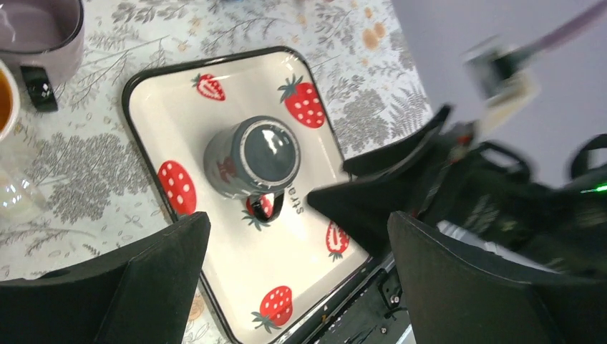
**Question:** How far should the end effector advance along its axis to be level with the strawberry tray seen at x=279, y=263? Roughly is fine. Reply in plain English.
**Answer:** The fingertips would draw even with the strawberry tray after a forward move of 94 millimetres.

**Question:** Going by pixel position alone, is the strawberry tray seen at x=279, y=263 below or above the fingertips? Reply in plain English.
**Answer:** The strawberry tray seen at x=279, y=263 appears below the fingertips in the frame.

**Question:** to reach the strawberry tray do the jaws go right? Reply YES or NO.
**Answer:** NO

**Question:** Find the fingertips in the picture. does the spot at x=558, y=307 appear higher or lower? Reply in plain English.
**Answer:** The spot at x=558, y=307 is lower in the picture.

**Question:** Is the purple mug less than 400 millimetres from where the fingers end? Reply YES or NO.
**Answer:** YES

